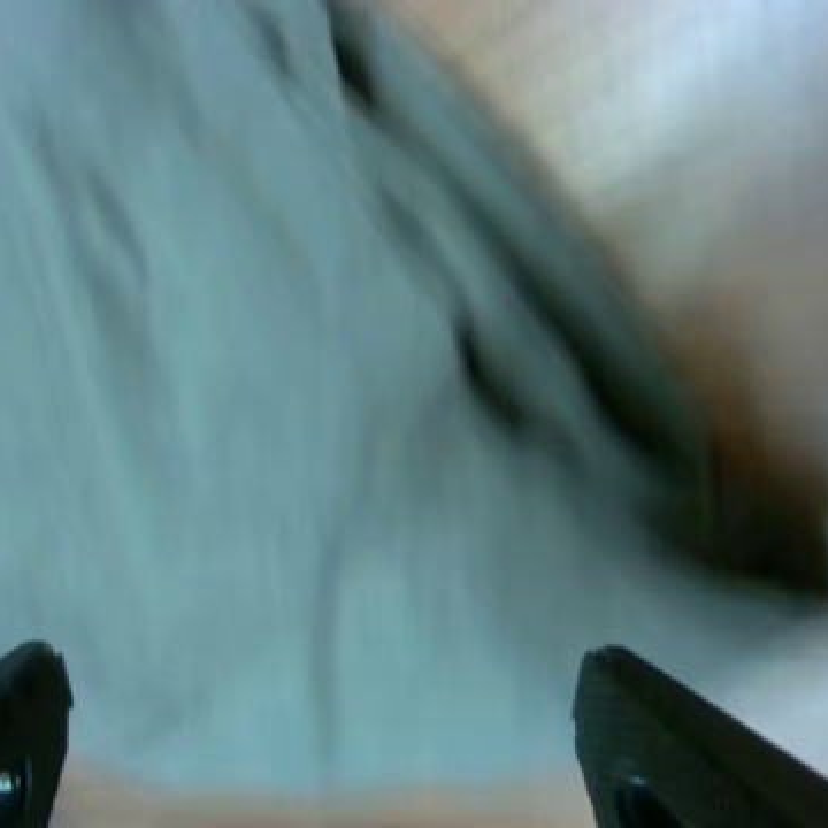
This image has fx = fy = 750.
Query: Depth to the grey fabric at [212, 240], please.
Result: 22 cm
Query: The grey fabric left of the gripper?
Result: yes
